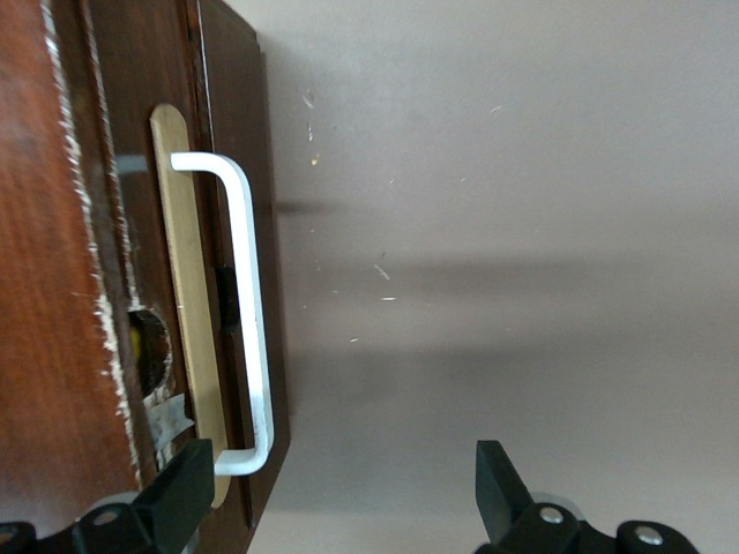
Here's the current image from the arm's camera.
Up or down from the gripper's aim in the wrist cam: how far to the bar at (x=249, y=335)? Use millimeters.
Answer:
up: 31 mm
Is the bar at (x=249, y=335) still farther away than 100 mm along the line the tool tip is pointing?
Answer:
nope
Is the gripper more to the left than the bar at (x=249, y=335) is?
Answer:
nope
